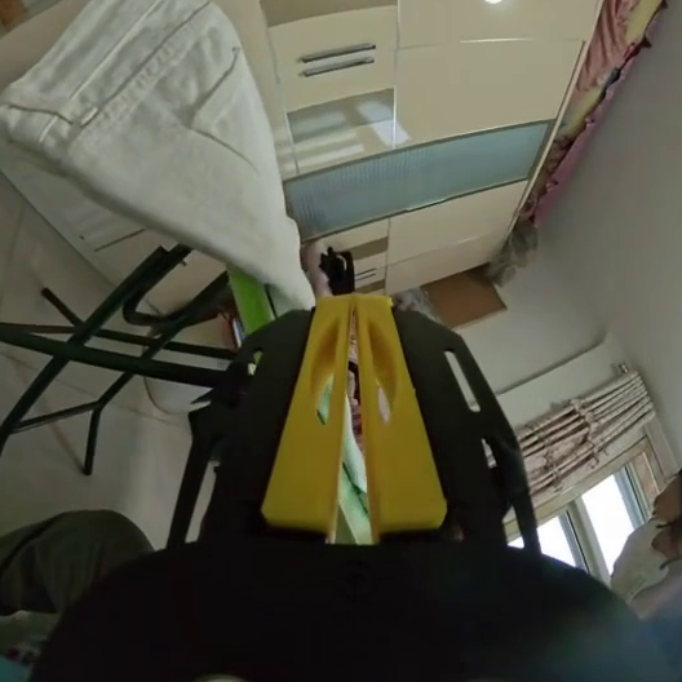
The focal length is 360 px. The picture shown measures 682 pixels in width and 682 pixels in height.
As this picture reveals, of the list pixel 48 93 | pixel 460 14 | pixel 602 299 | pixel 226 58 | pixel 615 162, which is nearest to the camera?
pixel 48 93

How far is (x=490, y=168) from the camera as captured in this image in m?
1.86

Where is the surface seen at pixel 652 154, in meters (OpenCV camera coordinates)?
(2.015, -1.131, 1.604)

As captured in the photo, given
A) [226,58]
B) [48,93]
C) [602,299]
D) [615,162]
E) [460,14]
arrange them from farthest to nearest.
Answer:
[602,299]
[615,162]
[460,14]
[226,58]
[48,93]

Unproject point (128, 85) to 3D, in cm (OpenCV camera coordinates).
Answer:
(-14.5, -16.9, 18.2)

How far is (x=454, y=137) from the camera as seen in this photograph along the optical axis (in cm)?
153.7

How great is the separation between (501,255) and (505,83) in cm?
180.6

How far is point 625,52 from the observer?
1196 millimetres

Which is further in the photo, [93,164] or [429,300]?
[429,300]

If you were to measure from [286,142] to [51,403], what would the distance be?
130.4 centimetres

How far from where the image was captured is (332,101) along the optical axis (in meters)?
1.16

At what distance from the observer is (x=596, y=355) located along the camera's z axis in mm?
2918

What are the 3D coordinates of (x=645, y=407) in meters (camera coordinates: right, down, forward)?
(2.663, 0.653, 2.523)

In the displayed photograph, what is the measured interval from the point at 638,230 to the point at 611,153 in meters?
0.60

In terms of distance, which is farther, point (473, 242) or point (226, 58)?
point (473, 242)

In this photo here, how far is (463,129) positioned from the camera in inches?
59.22

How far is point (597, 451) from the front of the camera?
2500 mm

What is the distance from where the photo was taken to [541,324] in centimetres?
314.5

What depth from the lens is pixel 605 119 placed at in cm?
181.3

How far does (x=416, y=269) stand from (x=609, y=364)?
6.809 ft

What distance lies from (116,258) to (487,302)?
300.2cm

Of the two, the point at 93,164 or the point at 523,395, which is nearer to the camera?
the point at 93,164

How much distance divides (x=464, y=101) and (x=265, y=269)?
160.9 centimetres
